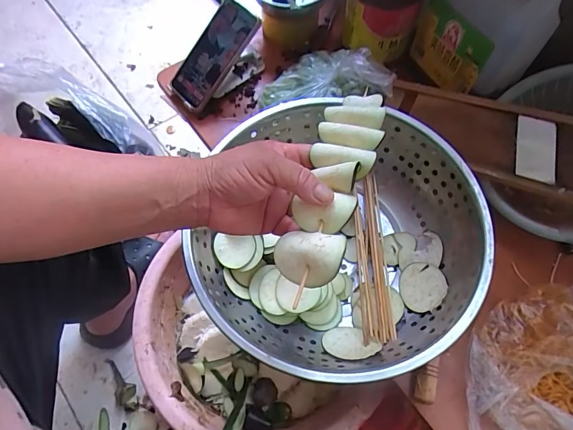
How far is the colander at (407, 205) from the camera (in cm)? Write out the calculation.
Edge pixels: (181, 240), (494, 240)
True size ≈ 37.7 cm
Size in pixels = 494 - 181 = 313 px
Focal length ≈ 390 px
Distance from the camera = focal length × true size / size in pixels = 390 × 37.7 / 313 = 47.0 cm
